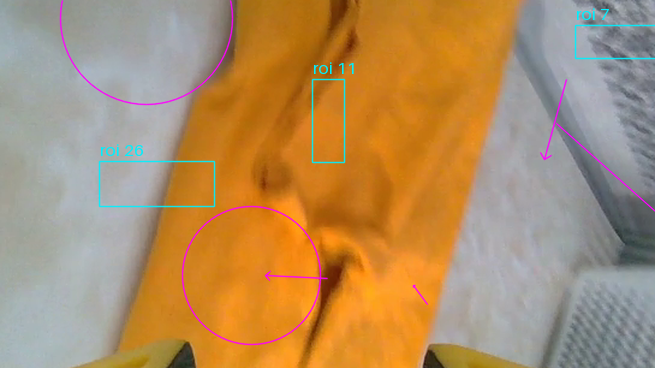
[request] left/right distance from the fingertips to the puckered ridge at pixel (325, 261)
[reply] Best guess: 0.4 inches to the right.
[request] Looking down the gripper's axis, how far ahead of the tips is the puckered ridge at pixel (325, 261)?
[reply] 5.5 inches forward.
